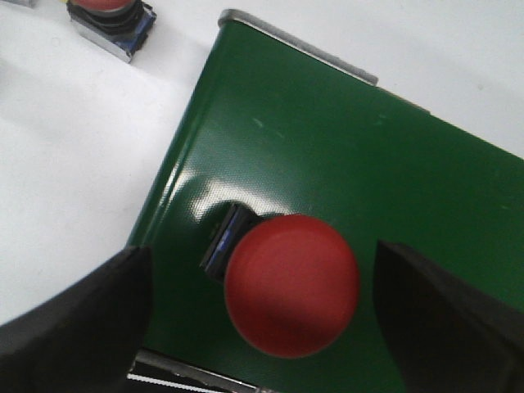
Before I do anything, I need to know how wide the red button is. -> Roughly 4.1 centimeters.
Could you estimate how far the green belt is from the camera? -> Roughly 19.2 centimeters.
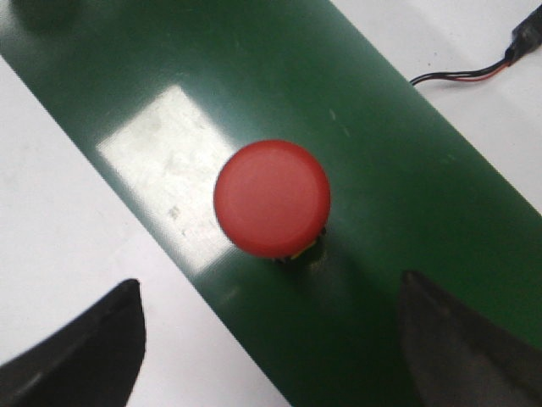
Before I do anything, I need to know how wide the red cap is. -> Roughly 2.8 centimeters.
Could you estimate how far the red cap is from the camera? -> Roughly 9.9 centimeters.
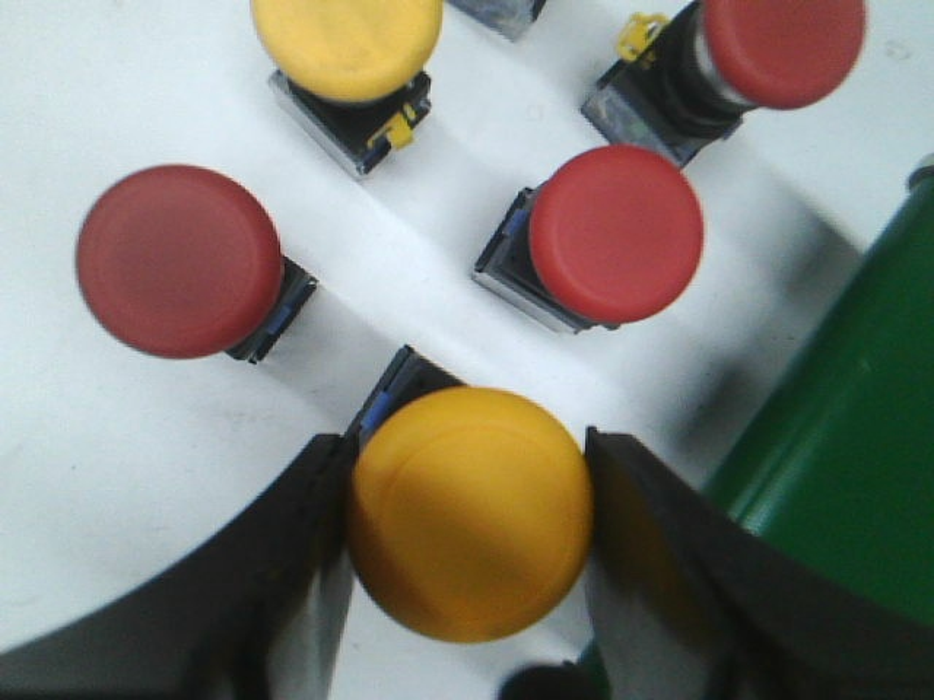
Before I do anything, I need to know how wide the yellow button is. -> Roughly 3.9 centimeters.
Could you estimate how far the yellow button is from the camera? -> Roughly 10.8 centimeters.
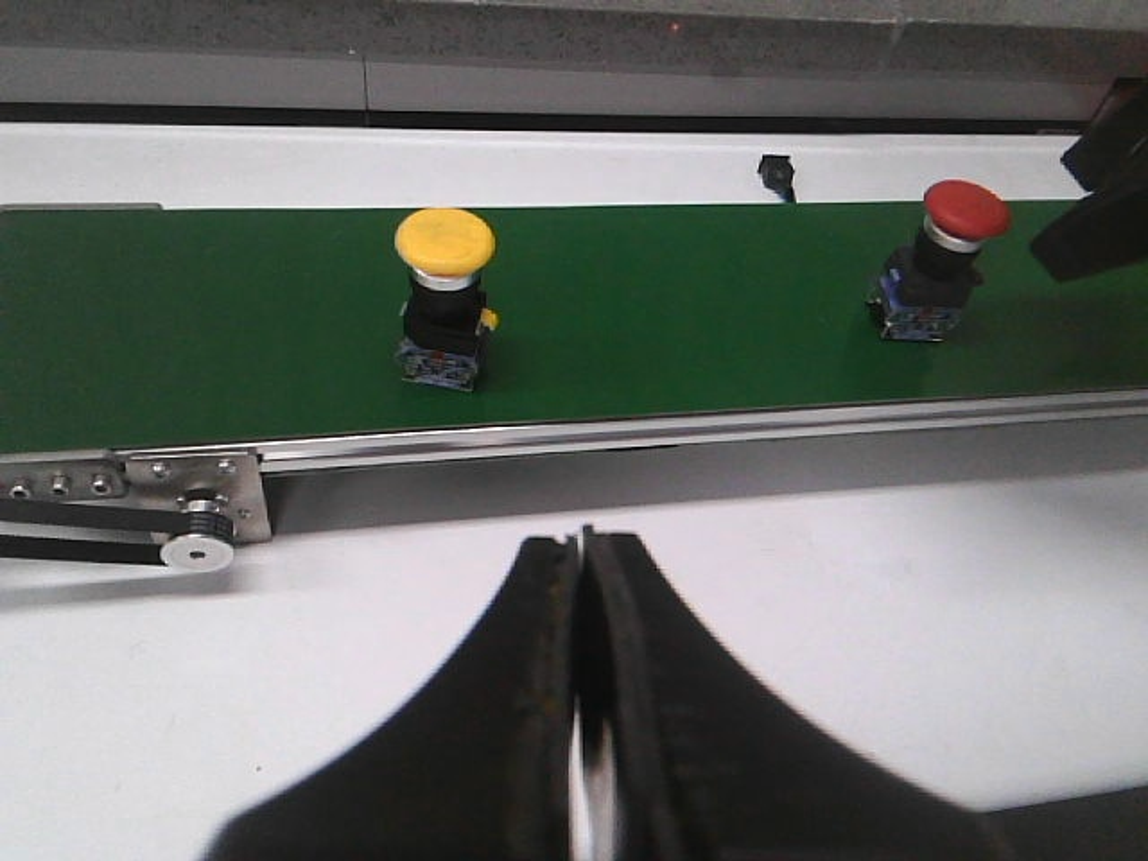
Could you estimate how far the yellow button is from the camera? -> Roughly 33.8 centimeters.
